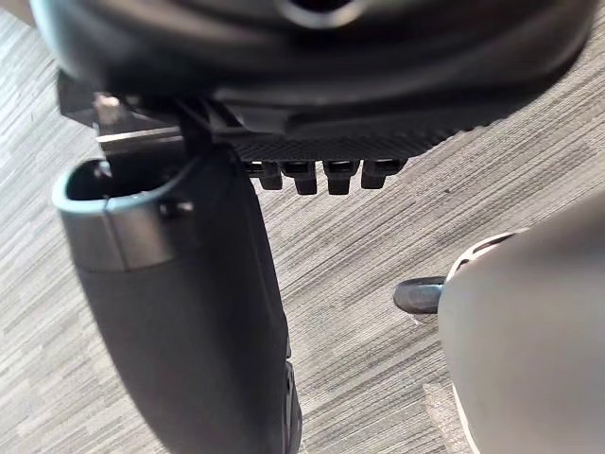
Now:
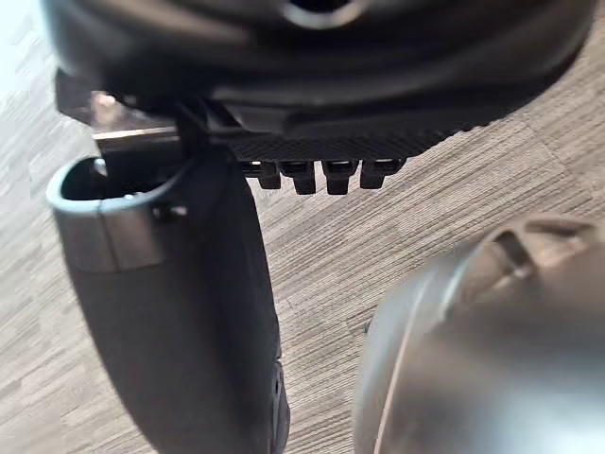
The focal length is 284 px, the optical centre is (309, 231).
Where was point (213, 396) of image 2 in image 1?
on the gripper
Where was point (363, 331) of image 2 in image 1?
hidden
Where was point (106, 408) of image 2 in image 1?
[50, 416]
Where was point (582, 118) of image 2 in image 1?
hidden
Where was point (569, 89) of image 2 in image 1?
hidden
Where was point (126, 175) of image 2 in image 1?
on the gripper
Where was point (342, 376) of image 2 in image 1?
hidden
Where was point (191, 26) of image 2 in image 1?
on the gripper
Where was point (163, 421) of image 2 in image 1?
on the gripper
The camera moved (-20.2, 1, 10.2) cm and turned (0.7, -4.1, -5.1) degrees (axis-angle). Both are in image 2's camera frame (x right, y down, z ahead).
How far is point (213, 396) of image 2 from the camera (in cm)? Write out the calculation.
Match in image 1: it moves with the camera, so can't triangulate
Depth by eye ≈ 5.3 cm
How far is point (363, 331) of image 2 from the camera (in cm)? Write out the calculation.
Match in image 1: hidden, so can't triangulate
Depth by eye ≈ 56.6 cm
